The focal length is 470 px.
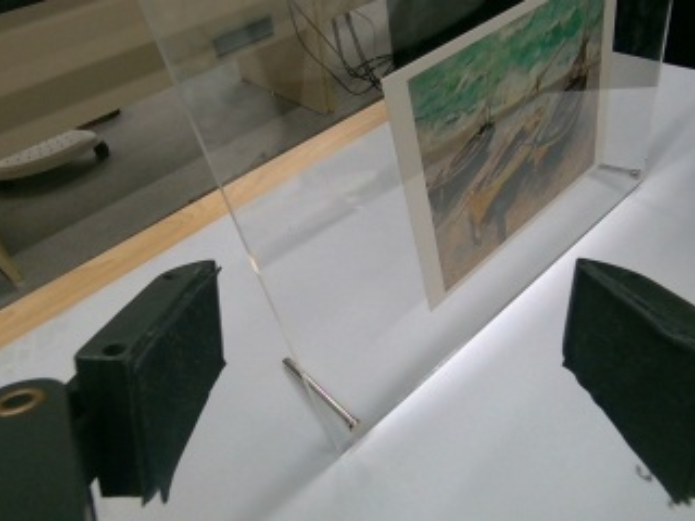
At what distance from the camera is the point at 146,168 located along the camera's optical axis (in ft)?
5.31

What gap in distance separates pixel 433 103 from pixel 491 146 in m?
0.06

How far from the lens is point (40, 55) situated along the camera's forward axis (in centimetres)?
108.9

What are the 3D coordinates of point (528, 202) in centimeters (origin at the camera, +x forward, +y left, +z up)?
(29.2, -11.2, 3.6)

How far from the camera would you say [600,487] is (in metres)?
0.23

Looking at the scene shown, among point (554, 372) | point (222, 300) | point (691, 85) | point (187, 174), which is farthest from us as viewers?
point (187, 174)

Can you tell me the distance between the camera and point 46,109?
115.0cm

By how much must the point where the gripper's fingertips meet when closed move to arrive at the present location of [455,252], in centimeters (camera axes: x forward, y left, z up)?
(15.1, -5.1, 1.2)

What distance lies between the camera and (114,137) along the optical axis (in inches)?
70.50

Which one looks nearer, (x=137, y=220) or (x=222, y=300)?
(x=222, y=300)

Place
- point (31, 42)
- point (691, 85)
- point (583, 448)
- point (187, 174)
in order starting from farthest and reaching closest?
point (187, 174) > point (31, 42) > point (691, 85) > point (583, 448)

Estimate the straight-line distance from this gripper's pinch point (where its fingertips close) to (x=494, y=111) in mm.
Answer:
158

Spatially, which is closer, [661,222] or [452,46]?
[452,46]

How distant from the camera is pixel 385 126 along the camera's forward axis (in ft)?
0.63

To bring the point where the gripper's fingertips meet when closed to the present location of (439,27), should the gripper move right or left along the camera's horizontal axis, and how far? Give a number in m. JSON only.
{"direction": "right", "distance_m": 0.028}

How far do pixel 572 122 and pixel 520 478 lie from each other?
8.13 inches

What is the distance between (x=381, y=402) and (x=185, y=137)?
1.67 meters

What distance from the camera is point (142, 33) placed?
3.996ft

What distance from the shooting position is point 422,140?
0.21 meters

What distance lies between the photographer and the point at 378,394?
280mm

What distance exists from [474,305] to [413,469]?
4.34 inches

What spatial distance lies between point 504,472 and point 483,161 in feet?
0.53

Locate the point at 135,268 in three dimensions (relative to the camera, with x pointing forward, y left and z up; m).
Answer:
(0.396, 0.179, -0.006)

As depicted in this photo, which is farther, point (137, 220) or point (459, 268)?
point (137, 220)

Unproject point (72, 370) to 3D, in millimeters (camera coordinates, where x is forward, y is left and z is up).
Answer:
(314, 185, -74)

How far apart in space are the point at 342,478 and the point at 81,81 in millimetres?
1277

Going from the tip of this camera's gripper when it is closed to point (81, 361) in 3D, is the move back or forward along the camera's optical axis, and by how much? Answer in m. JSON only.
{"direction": "back", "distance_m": 0.051}
